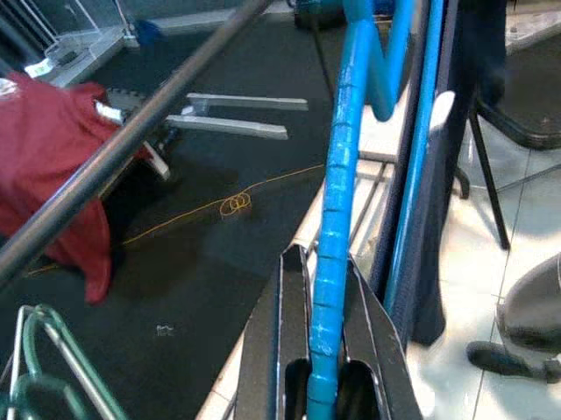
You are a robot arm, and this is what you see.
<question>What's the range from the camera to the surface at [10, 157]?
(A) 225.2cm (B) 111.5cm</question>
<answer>B</answer>
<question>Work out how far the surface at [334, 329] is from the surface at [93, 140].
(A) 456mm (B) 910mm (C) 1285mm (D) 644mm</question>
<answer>C</answer>
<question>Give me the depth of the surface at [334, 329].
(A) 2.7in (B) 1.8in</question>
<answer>A</answer>
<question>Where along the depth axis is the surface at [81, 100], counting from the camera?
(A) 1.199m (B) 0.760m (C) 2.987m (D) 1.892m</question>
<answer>A</answer>
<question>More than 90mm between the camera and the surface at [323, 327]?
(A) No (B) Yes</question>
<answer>A</answer>
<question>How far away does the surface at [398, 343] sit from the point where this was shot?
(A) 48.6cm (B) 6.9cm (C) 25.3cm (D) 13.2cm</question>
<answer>B</answer>
